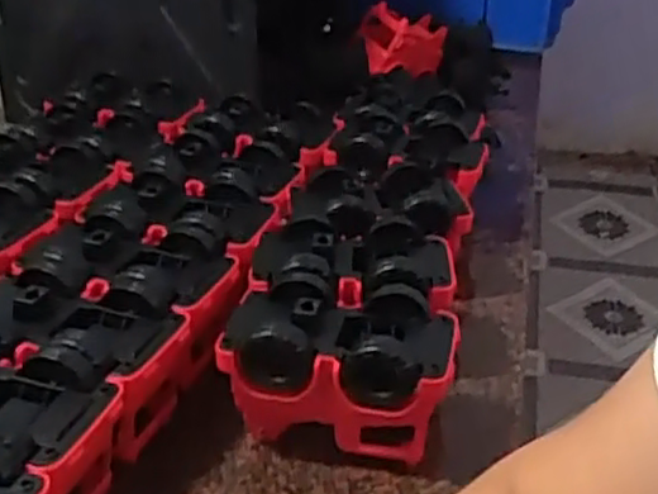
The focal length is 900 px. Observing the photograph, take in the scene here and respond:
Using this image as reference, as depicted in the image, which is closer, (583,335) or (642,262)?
(583,335)

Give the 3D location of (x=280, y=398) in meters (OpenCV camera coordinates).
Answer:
(-0.031, 0.099, 0.600)

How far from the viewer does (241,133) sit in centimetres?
90.0

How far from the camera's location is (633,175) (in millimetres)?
2561

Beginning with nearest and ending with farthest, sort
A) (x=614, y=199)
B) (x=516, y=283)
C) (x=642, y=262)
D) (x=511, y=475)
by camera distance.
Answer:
1. (x=511, y=475)
2. (x=516, y=283)
3. (x=642, y=262)
4. (x=614, y=199)

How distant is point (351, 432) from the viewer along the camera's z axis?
0.609m

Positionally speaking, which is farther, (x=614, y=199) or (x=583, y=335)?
(x=614, y=199)

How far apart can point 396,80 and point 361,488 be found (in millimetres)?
712

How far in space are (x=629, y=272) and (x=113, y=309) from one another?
1744 millimetres

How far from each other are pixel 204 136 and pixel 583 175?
1.875m

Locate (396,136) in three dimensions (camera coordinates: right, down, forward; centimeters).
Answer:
(6.8, -11.1, 89.1)

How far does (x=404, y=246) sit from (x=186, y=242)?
0.555ft

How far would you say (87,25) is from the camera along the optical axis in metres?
1.071

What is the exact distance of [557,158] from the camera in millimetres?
2523

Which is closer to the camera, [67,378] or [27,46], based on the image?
[67,378]

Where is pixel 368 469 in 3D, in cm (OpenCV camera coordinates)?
(2.8, 15.1, 61.9)

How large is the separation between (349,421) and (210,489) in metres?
0.102

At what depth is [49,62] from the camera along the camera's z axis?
1115mm

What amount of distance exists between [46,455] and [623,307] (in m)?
1.707

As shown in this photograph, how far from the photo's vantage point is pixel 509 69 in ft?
4.434

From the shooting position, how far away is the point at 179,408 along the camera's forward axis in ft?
2.220

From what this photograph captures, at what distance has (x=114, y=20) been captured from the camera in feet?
3.456

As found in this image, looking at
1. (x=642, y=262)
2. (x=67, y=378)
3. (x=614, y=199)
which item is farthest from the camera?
(x=614, y=199)
